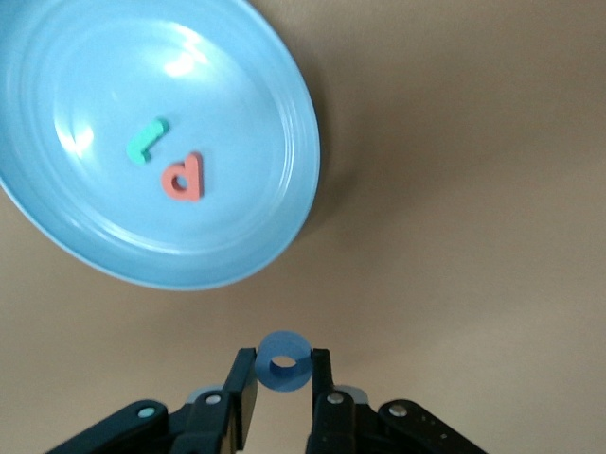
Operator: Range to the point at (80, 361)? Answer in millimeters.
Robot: 338 millimeters.
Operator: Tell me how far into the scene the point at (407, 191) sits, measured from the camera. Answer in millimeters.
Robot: 247 millimeters.
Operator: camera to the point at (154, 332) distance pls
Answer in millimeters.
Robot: 317 millimeters.
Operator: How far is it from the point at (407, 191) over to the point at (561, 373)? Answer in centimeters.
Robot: 24.2 centimeters.
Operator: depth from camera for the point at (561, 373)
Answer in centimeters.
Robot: 33.1 centimeters.
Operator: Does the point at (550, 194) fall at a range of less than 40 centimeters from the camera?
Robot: Yes.
